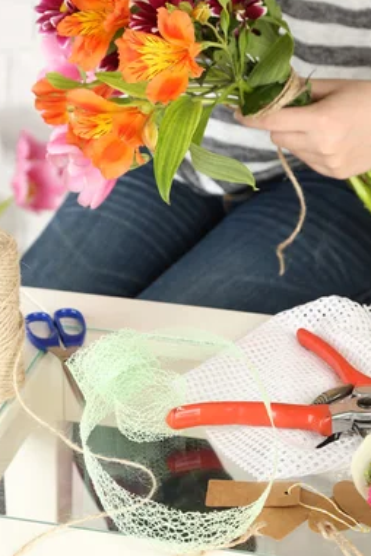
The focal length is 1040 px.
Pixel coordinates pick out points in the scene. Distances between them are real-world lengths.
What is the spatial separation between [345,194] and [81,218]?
271 mm

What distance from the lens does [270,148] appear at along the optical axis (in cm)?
105

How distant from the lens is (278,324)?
783 mm

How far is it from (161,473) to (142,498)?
3 centimetres

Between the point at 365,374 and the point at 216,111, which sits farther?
the point at 216,111

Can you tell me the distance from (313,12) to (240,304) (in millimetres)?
299

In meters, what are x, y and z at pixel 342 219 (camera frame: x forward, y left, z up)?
(1.03, -0.15, 0.06)

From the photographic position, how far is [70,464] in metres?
0.64

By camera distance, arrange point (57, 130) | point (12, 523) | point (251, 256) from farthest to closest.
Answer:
point (251, 256) → point (57, 130) → point (12, 523)

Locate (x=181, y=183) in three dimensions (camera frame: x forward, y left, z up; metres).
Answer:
(1.09, 0.00, 0.10)

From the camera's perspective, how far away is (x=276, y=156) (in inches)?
41.2

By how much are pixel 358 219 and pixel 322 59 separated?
0.16m

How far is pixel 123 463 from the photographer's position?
63cm

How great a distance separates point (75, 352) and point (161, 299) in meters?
0.24

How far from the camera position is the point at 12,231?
5.26 ft

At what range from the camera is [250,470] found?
0.62m

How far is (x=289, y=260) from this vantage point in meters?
0.98

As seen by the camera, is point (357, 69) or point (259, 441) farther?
point (357, 69)

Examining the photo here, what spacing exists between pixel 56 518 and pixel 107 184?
225 millimetres

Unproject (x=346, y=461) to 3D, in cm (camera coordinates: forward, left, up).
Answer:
(63, -10, -11)

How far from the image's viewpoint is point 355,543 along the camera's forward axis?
57 cm

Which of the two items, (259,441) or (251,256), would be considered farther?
(251,256)

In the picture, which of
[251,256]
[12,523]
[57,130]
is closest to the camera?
[12,523]
